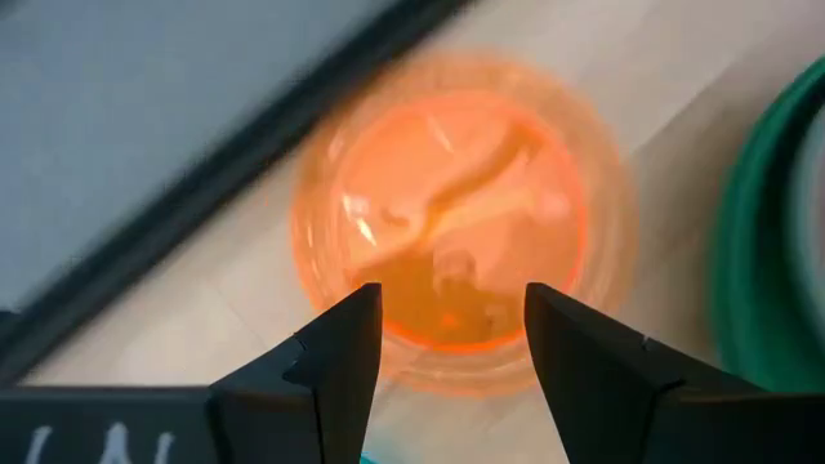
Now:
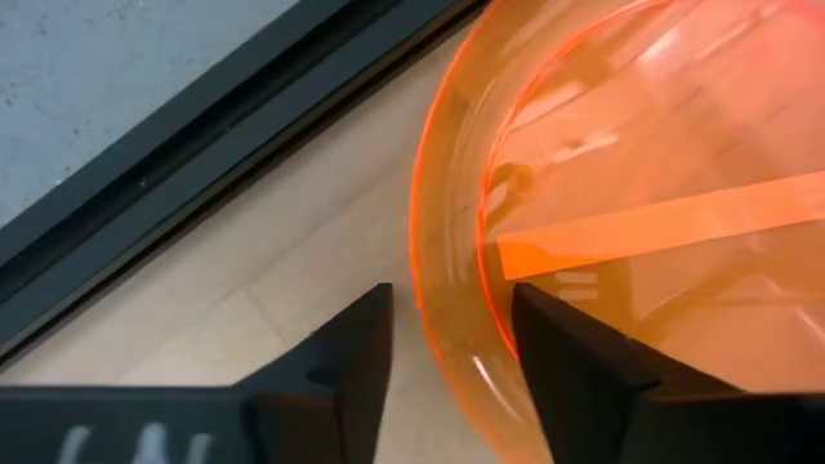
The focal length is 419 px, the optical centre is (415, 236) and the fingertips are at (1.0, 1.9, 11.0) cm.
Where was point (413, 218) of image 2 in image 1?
[289, 245]
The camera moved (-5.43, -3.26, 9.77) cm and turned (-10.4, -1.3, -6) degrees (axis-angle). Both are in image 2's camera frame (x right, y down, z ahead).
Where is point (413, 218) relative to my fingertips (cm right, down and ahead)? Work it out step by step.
Same point in image 1: (289, 245)
Lens distortion: small
Corrected for the turn = (289, 245) rotated by (10.4, 1.3, 6) degrees = (301, 156)
Disparity in x = 301 - 413 = -112 px
Pixels from centre = 301 - 415 = -114 px
Depth = (focal length * move right - pixels from centre * move ahead) / disparity = (419 * (-5.43) - (-114) * 9.77) / (-112) = (-2275.17 - (-1113.78)) / (-112) = -1161.39 / (-112) = 10.4 cm
Right of the camera = (x - centre x) * depth / focal length = (413 - 415) * 10.4 / 419 = 0.0 cm
Down from the camera = (y - centre y) * depth / focal length = (218 - 236) * 10.4 / 419 = -0.4 cm
Offset = (right, down, depth) - fingertips = (0.0, -0.4, 10.4) - (1.0, 1.9, 11.0) = (-1.0, -2.3, -0.6) cm
Between the fingers? no
